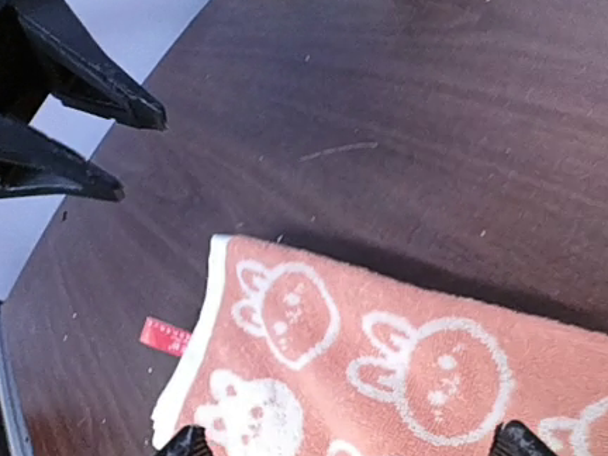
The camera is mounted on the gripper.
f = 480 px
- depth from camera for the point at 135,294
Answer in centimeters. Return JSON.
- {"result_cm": 34.5}
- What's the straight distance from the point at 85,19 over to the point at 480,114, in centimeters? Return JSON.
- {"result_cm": 51.2}
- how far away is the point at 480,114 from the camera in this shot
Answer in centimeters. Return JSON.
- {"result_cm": 23.0}
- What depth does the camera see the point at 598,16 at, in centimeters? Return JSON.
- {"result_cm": 20.7}
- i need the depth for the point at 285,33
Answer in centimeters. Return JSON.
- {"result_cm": 38.8}
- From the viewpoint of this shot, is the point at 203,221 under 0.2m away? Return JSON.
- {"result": false}
